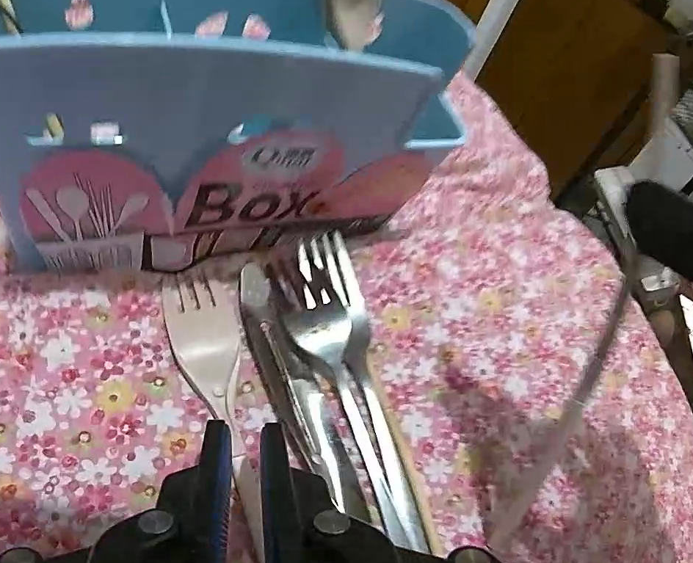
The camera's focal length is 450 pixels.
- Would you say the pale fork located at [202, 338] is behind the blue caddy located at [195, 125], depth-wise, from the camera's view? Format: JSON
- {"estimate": true}
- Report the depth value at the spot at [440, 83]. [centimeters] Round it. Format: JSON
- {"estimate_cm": 14}
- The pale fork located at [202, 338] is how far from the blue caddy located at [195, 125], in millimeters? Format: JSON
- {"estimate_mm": 79}
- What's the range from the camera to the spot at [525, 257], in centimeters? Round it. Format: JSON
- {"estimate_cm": 27}
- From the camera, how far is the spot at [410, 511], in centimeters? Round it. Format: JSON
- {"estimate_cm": 15}
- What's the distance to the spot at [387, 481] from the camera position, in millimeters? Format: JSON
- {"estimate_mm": 154}
